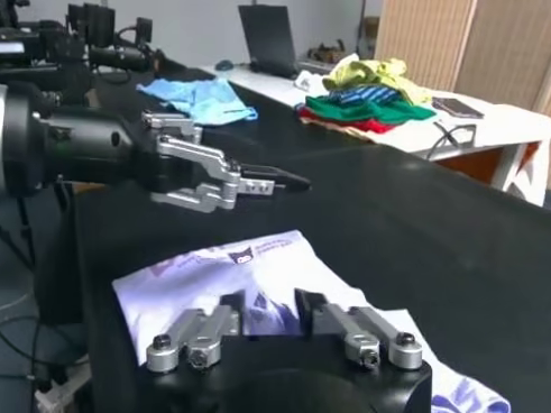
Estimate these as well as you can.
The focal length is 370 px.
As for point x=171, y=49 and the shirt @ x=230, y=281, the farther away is point x=171, y=49.
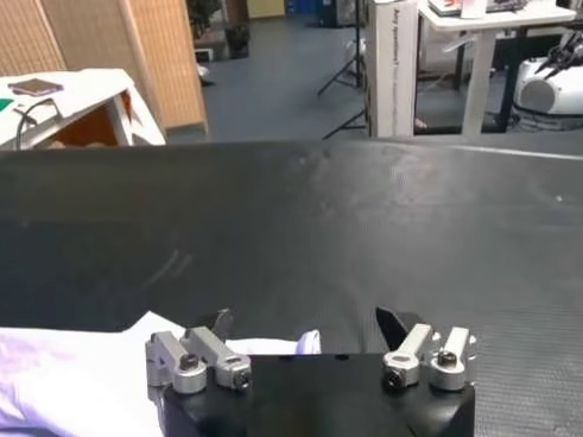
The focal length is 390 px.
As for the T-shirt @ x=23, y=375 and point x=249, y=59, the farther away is point x=249, y=59.
